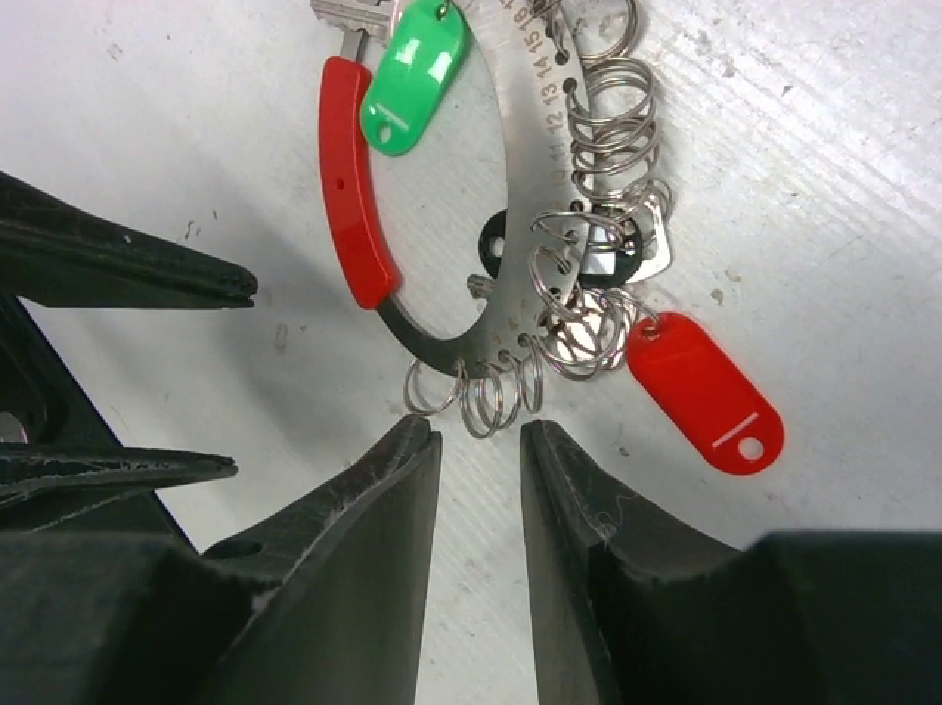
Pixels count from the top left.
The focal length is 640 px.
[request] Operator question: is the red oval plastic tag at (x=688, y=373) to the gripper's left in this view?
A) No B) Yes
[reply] A
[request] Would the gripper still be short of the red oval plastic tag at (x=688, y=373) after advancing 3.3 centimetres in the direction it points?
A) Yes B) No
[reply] B
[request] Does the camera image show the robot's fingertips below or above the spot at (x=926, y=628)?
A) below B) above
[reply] B
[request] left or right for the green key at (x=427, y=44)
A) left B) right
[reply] A
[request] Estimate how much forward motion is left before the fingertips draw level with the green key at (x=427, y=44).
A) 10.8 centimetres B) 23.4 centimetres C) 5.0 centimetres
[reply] A
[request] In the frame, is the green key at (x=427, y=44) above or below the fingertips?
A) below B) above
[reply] B
